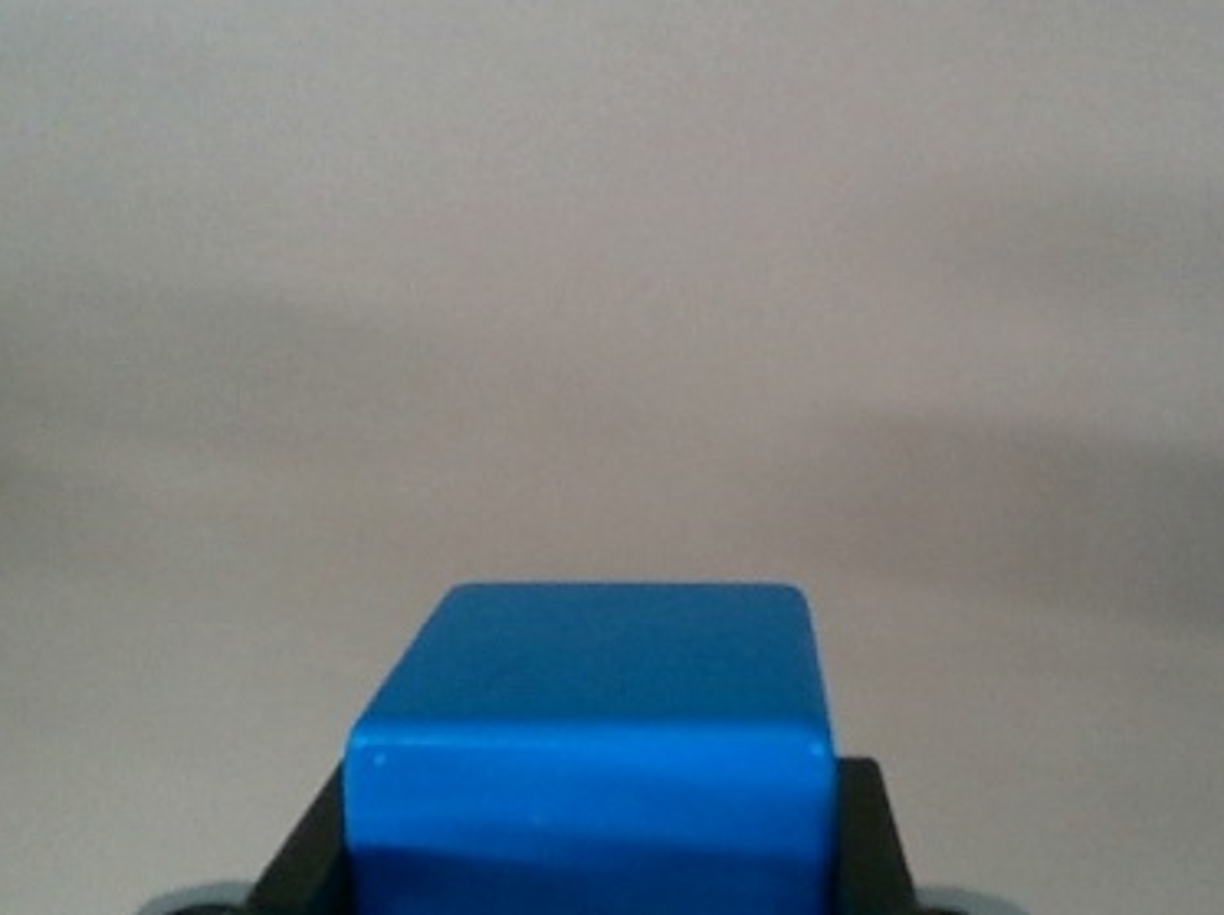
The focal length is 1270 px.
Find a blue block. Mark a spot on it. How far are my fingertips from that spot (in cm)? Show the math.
Where the fingertips would meet: pixel (617, 828), depth ≈ 16.4 cm
Blue block: pixel (595, 769), depth ≈ 12.8 cm
Forward = object depth - fingertip depth = 12.8 - 16.4 = -3.6 cm
Right of the fingertips ≈ 0.0 cm
Down from the fingertips ≈ -1.9 cm
Distance = √(forward² + right² + down²) = √((-3.6)² + 0.0² + (-1.9)²) = 4.1 cm
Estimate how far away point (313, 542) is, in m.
0.442
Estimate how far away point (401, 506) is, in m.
0.433
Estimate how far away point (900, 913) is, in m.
0.117
